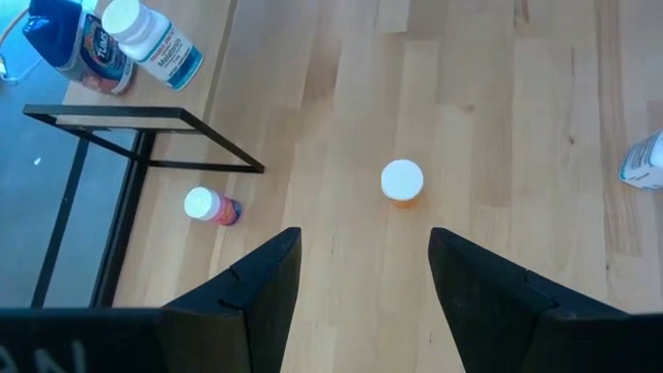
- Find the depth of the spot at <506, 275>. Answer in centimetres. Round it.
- approximately 7 centimetres
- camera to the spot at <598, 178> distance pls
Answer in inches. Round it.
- approximately 15 inches
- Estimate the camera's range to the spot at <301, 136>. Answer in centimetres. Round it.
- approximately 47 centimetres
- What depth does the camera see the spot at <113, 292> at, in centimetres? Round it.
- approximately 48 centimetres
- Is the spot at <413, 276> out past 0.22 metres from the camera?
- yep
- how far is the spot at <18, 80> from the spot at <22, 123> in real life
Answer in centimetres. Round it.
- approximately 29 centimetres
